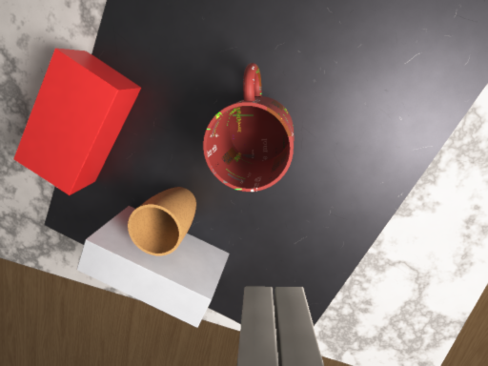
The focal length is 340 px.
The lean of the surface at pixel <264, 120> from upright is 90°.
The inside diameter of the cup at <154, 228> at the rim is 55 mm.
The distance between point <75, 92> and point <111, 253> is 174 mm.
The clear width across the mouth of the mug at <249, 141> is 75 mm.
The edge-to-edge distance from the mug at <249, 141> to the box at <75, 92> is 110 mm.
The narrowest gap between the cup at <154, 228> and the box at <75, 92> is 81 mm.
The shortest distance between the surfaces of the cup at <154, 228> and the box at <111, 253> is 7 mm.
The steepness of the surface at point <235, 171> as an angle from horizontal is 89°.
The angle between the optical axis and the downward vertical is 20°.
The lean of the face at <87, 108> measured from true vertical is 90°.
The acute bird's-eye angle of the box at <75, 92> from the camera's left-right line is 57°.
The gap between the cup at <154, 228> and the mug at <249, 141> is 71 mm.
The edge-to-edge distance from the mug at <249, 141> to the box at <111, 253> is 127 mm.
